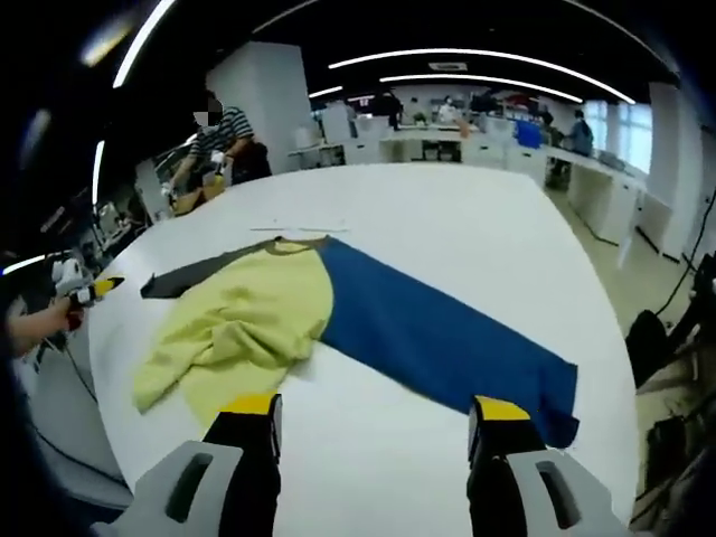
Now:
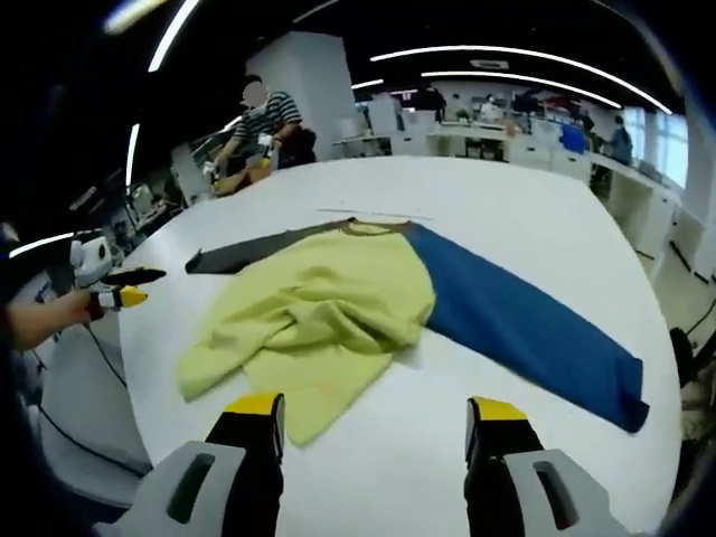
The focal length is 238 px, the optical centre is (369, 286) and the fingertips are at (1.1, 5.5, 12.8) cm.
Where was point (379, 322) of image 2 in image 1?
[272, 339]
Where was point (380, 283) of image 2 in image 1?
[286, 301]
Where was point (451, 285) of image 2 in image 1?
[351, 299]
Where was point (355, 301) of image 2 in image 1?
[254, 320]
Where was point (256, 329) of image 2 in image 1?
[188, 348]
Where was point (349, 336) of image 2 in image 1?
[251, 352]
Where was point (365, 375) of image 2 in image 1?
[263, 387]
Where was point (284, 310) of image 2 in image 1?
[210, 330]
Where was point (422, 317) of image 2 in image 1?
[315, 332]
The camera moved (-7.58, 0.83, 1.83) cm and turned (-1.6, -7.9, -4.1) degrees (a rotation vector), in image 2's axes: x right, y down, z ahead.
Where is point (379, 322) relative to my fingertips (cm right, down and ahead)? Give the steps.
Match in image 1: (272, 339)
Lens distortion: too large to triangulate
Depth by eye ≈ 21.0 cm
Right of the camera = (x - centre x) · depth / focal length = (379 - 369) · 21.0 / 238 = 0.9 cm
Down from the camera = (y - centre y) · depth / focal length = (322 - 286) · 21.0 / 238 = 3.2 cm
From the fingertips = (right, down, depth) - fingertips = (0.9, 3.2, 21.0) - (1.1, 5.5, 12.8) = (-0.2, -2.3, 8.2) cm
Would closing now pinch that exact spot? no
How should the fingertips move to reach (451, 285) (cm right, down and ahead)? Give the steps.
Match in image 1: (351, 299)
Lens distortion: small
With the camera's turn undone = (351, 299) rotated by (1.6, 7.9, 4.1) degrees = (383, 292)
Shift in x = 383 - 451 = -68 px
Pixels from centre = 383 - 369 = 14 px
Depth = (focal length · move right - pixels from centre · move ahead) / shift = (238 · (-7.58) - 14 · 1.83) / (-68) = (-1804.04 - 25.62) / (-68) = -1829.66 / (-68) = 26.9 cm
Right of the camera ≈ 9.6 cm
Down from the camera ≈ 0.0 cm
From the fingertips = (right, down, depth) - fingertips = (9.6, 0.0, 26.9) - (1.1, 5.5, 12.8) = (8.5, -5.5, 14.1) cm
Would closing now pinch that exact spot? no
